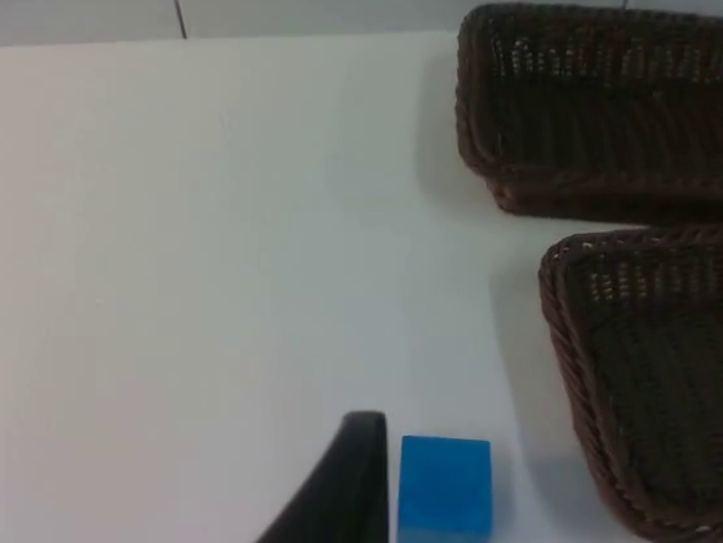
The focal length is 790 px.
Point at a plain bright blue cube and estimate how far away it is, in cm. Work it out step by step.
Position in the image: (444, 471)
Edge pixels: (401, 483), (491, 489)
Span in the image = √((491 − 401)² + (489 − 483)²) = 90 px
Actual span ≈ 4.8 cm
Distance = focal length × actual span ÷ span in the image = 790 × 4.8 ÷ 90 = 42.1 cm
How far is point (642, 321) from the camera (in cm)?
52.5
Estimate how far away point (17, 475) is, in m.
0.46
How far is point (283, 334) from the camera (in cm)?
52.6
